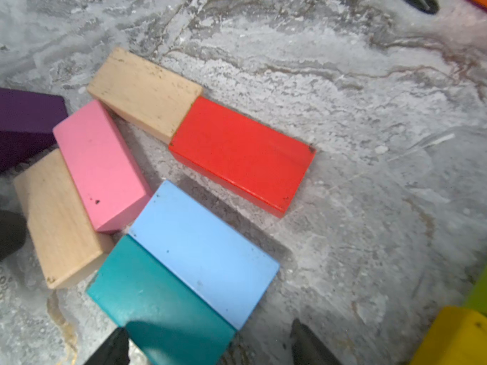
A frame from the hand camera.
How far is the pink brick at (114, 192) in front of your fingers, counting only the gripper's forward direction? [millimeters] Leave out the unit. 36
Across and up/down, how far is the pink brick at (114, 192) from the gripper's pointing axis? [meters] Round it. left by 0.05; up by 0.04
